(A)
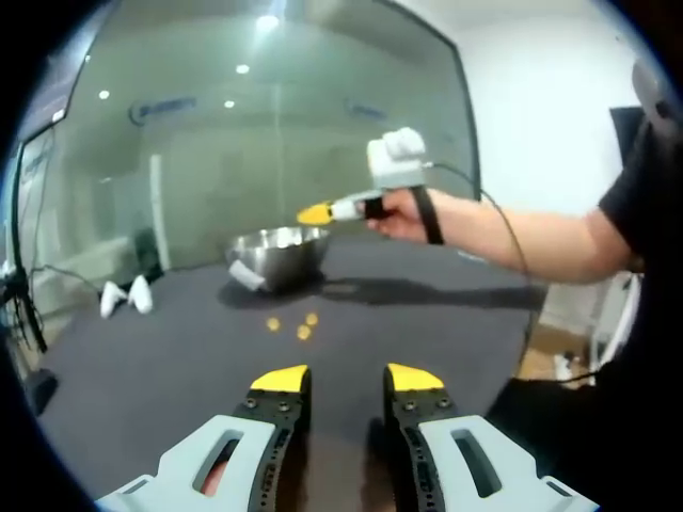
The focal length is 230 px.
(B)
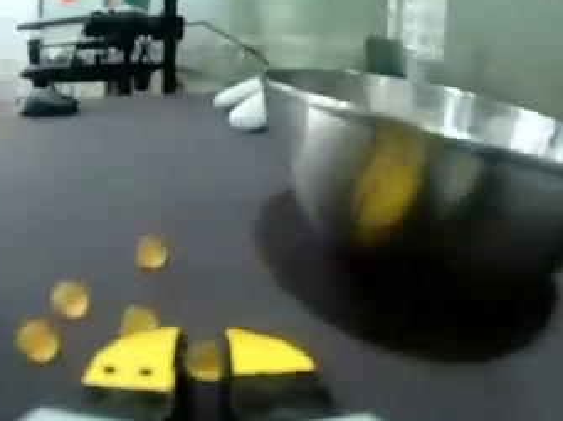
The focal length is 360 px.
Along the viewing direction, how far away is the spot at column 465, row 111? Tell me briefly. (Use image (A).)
Depth: 110.4 cm.
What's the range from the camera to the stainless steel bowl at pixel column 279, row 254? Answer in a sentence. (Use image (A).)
It's 30.0 cm away.
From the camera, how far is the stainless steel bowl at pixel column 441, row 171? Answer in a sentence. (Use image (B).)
I'd say 8.9 cm.
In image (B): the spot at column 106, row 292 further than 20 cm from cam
nope
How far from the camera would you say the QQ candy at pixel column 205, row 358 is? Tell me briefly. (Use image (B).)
Maybe 12.1 cm.
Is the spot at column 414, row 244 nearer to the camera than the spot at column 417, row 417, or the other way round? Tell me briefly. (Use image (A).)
The spot at column 417, row 417, it seems.
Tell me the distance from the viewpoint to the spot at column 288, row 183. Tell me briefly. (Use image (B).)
28.2 cm, roughly.
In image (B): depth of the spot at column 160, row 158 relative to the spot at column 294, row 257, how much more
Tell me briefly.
11.1 cm behind.
